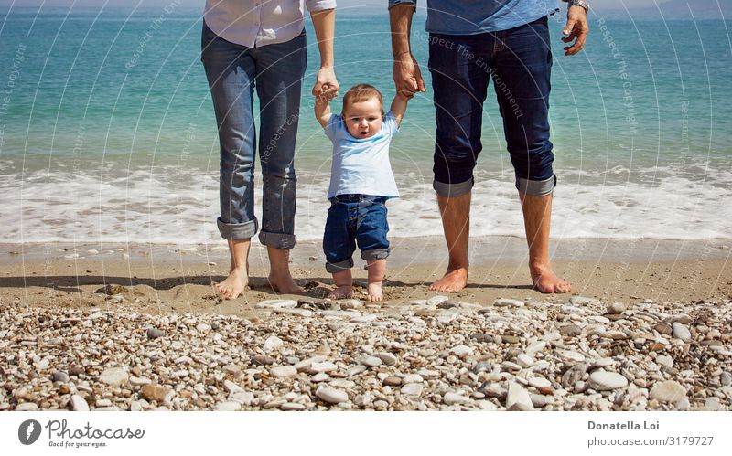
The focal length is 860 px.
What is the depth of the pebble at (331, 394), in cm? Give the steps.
Opposite edges: (315, 390), (348, 400)
True size ≈ 13.7 cm
Size in the image = √((348 − 315)² + (400 − 390)²) = 34 px
Depth = focal length × true size ÷ size in the image = 860 × 13.7 ÷ 34 = 346.5 cm
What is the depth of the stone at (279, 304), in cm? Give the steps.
Opposite edges: (256, 305), (297, 303)
True size ≈ 22.8 cm
Size in the image = √((297 − 256)² + (305 − 303)²) = 41 px
Depth = focal length × true size ÷ size in the image = 860 × 22.8 ÷ 41 = 478.2 cm
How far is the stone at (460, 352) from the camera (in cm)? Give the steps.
Opposite edges: (449, 351), (473, 351)
True size ≈ 10.4 cm
Size in the image = 473 − 449 = 24 px
Depth = focal length × true size ÷ size in the image = 860 × 10.4 ÷ 24 = 372.7 cm
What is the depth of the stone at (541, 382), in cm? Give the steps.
Opposite edges: (528, 382), (551, 383)
True size ≈ 9.4 cm
Size in the image = √((551 − 528)² + (383 − 382)²) = 23 px
Depth = focal length × true size ÷ size in the image = 860 × 9.4 ÷ 23 = 351.5 cm
